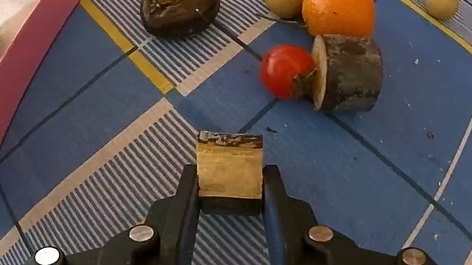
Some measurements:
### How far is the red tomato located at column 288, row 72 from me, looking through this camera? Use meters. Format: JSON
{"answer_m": 0.14}

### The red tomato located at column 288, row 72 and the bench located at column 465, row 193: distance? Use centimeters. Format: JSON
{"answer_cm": 11}

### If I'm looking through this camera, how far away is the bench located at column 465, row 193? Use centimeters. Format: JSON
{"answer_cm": 12}

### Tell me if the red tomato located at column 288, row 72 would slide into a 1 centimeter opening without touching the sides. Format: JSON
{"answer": false}

